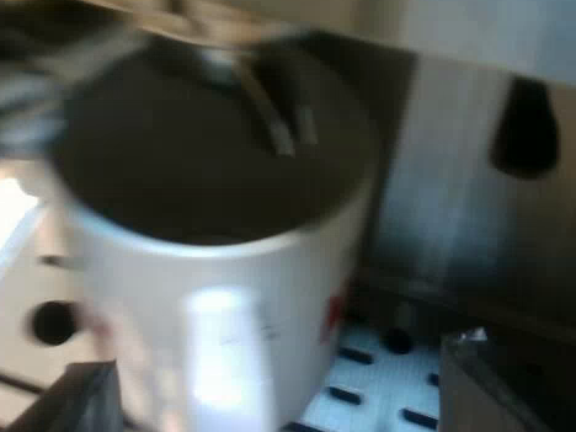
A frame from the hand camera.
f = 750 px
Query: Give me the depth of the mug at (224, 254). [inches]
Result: roughly 5.8 in
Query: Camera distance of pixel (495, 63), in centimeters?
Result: roughly 7.1 cm
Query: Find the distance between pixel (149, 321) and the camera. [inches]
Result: roughly 6.6 in
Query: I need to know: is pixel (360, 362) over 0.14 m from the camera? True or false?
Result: true
